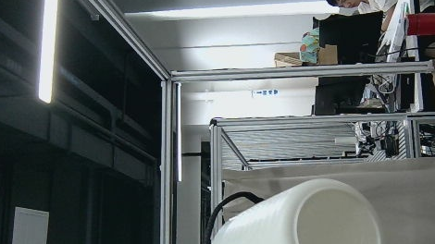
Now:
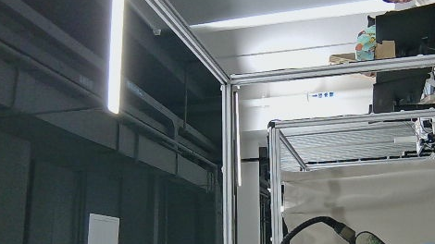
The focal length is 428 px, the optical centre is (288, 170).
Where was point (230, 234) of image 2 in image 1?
[167, 234]
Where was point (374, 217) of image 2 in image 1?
hidden
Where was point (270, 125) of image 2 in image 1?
[212, 122]
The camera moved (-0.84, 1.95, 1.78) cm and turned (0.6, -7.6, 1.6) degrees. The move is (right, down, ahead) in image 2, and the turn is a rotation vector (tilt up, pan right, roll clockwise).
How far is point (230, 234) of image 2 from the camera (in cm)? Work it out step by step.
Match in image 1: (167, 234)
Lens distortion: small
Without the rotation = (167, 234) rotated by (-0.6, 7.6, -1.6) degrees = (228, 239)
Parallax in y = 239 - 234 = 5 px, too small to triangulate
Depth ≈ 139.4 cm
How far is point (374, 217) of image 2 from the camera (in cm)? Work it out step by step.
Match in image 1: hidden, so can't triangulate
Depth ≈ 192.9 cm
